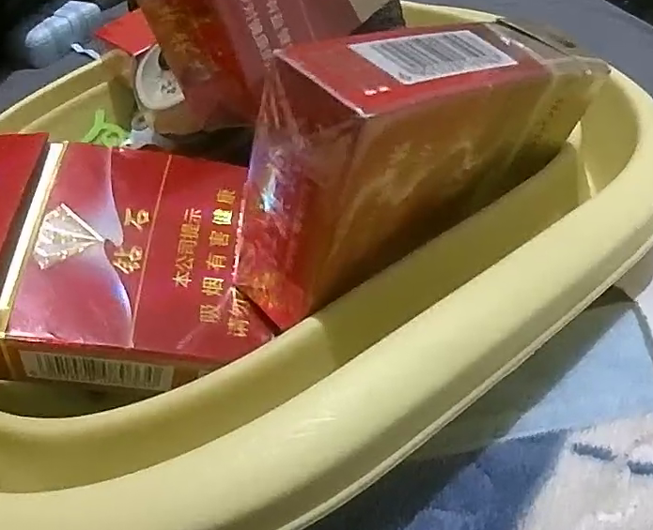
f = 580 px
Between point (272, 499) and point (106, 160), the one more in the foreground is point (272, 499).
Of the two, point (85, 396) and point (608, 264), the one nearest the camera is point (608, 264).
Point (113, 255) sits 0.15 metres from the camera.
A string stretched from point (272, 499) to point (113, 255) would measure 0.08 metres.
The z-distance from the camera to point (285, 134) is 0.11 metres.
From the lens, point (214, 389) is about 0.12 metres away.
